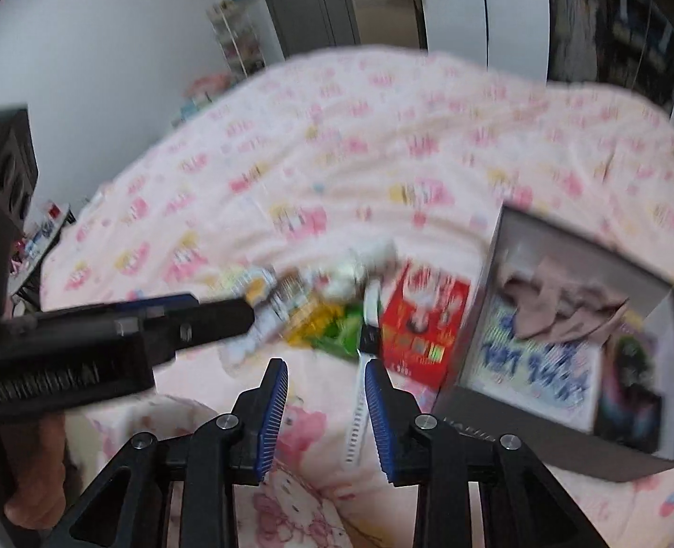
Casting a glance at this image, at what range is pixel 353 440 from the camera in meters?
0.242

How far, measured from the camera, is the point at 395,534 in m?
0.183

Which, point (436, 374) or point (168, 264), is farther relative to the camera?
point (168, 264)

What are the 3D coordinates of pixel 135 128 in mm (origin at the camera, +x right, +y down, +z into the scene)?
(-1388, -1052, 1492)

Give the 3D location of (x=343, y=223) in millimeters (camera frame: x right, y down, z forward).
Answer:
(9, -76, 438)

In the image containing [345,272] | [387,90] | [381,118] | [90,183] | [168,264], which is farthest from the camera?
[90,183]

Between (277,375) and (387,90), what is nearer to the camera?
(277,375)

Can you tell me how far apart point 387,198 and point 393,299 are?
0.191m

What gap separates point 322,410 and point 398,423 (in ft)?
0.674

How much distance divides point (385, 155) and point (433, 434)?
1.702 feet

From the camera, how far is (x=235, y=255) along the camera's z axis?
42.6 centimetres

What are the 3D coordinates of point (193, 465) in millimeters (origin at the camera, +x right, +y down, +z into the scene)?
(-36, 48, 55)

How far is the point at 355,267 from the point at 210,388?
9.00 inches

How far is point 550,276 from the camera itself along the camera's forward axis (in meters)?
0.301

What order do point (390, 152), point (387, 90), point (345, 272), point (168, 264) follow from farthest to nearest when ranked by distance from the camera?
point (387, 90)
point (390, 152)
point (168, 264)
point (345, 272)

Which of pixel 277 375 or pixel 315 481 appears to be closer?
pixel 277 375

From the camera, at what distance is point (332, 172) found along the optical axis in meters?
0.504

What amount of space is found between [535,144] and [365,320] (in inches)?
22.34

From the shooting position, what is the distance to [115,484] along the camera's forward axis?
0.043 metres

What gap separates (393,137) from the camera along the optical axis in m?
0.537

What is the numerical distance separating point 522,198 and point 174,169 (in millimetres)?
790

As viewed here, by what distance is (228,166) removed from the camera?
23.34 inches

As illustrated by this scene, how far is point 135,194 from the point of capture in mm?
622
